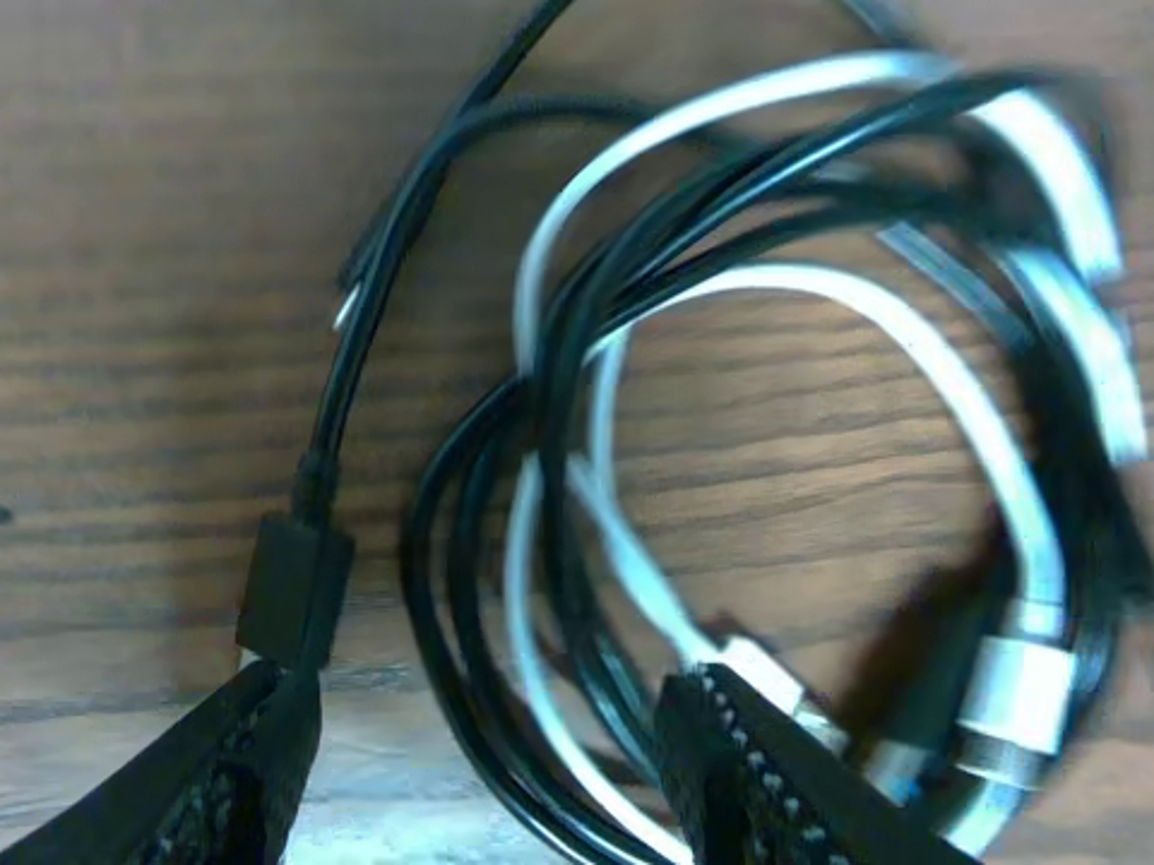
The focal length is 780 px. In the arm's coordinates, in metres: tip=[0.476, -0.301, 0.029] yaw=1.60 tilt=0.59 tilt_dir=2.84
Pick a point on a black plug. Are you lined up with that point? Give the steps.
Black plug: at (294, 589)
Where the gripper would land: (442, 660)
Error right in the picture: about -0.024 m
Error up in the picture: about 0.013 m
Picture right, in the arm's axes = (cos(yaw), sin(yaw)) = (cos(1.60), sin(1.60)) = (-0.029, 1.000)
Picture up, in the arm's axes = (-sin(yaw), cos(yaw)) = (-1.000, -0.029)
Move = error right * picture right + error up * picture up = -0.024 * (-0.029, 1.000) + 0.013 * (-1.000, -0.029) = (-0.012, -0.024) m
Target = tip + move = (0.476, -0.301) + (-0.012, -0.024) = (0.464, -0.325) m
Length of the move = sqrt((-0.012)^2 + (-0.024)^2) = 0.027 m
Lined up (within 0.02 m)? 0.027 >= 0.02, so no
